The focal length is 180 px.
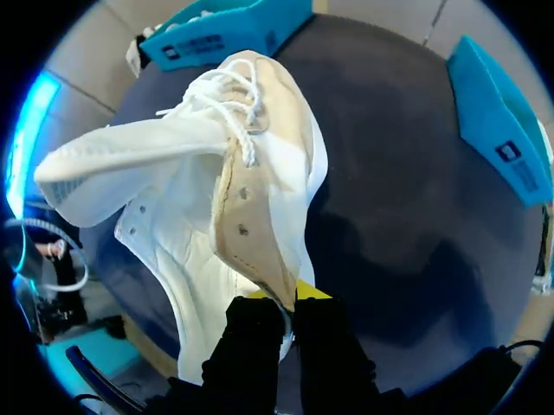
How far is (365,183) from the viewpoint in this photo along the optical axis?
229 mm

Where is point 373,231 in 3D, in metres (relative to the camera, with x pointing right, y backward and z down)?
(0.111, -0.222, 0.024)

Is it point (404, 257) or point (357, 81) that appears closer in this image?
point (404, 257)

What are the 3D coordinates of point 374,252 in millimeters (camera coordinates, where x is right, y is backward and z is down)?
(112, -219, 52)

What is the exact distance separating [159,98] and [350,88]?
448 mm

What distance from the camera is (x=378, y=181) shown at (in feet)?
0.743

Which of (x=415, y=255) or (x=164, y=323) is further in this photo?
(x=164, y=323)

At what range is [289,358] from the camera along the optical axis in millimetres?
214

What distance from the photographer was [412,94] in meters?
0.229

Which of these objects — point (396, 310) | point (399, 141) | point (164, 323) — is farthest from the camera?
point (164, 323)

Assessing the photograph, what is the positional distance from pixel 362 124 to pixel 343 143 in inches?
1.92

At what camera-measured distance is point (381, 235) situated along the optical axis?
219 millimetres

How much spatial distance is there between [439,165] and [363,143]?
0.141m

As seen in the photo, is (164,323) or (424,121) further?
(164,323)

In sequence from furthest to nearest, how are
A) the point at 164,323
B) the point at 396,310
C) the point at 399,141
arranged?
the point at 164,323
the point at 399,141
the point at 396,310

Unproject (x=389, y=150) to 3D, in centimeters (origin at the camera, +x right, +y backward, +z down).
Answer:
(14.7, -22.8, -9.2)

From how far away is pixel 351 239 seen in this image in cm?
22.5

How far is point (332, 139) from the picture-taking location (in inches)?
9.45

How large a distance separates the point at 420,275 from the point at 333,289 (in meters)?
0.134

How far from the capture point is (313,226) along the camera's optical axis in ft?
0.765

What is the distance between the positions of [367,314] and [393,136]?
0.872ft

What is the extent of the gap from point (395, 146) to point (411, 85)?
0.570 ft

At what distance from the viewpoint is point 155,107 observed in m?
0.306
